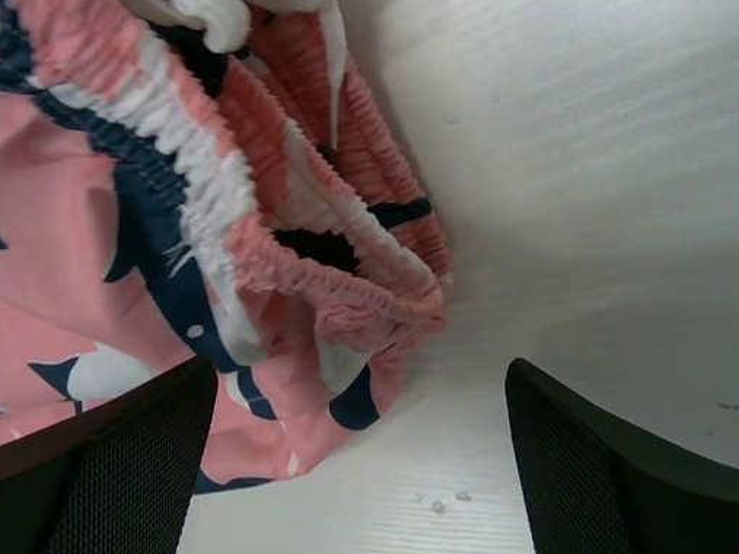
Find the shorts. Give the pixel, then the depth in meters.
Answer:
[207,194], 0.116 meters

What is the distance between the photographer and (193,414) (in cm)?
13.2

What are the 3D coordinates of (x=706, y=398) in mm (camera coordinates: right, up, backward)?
(81, -29, -134)

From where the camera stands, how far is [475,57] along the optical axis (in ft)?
0.41

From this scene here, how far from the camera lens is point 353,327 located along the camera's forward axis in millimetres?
135

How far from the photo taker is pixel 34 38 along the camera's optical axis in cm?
10.3

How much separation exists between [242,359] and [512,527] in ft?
0.38

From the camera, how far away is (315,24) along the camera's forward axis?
0.13 m

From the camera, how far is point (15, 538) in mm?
69

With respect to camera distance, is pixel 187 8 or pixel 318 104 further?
pixel 318 104

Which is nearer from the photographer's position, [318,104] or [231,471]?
[318,104]

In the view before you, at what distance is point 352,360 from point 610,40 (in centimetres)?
9.5

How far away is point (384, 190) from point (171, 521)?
0.297 feet

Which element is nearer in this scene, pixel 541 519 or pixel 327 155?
pixel 541 519

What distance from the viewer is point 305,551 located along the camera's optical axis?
0.932ft

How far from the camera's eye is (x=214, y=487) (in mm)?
241

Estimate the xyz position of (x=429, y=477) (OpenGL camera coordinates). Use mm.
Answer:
(22, -73, -203)

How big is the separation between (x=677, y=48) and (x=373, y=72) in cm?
6.5
